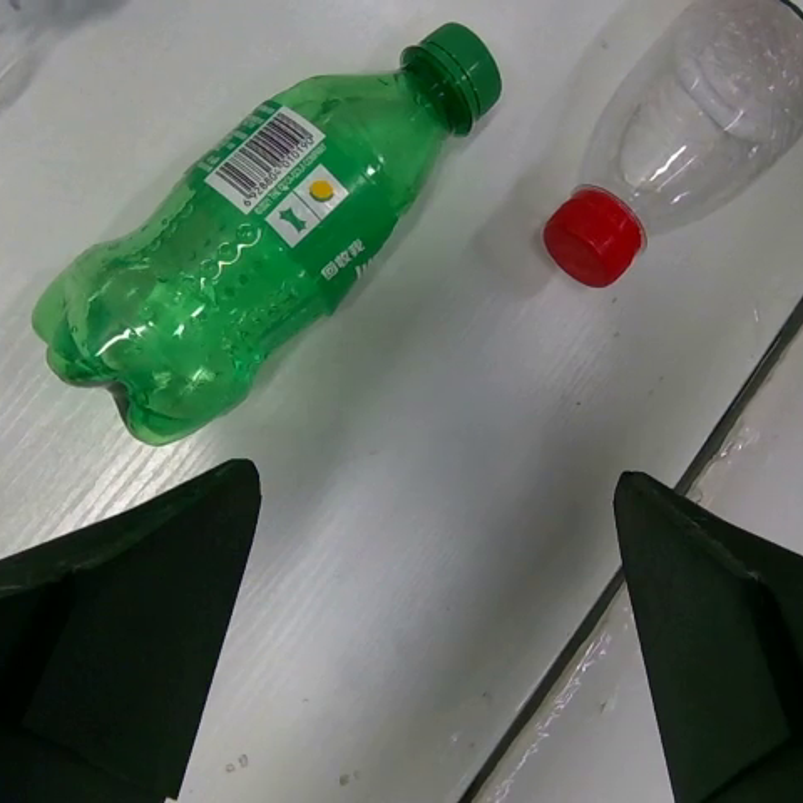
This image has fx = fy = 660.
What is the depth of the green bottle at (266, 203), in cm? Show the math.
Real size ≈ 5.5 cm
Opposite edges: (212, 149), (352, 291)
Size in the image = √((352 − 212)² + (291 − 149)²) = 199 px
Distance = focal length × real size ÷ size in the image = 660 × 5.5 ÷ 199 = 18.2 cm
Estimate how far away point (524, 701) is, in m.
0.263
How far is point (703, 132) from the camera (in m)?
0.225
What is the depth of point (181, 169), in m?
0.225
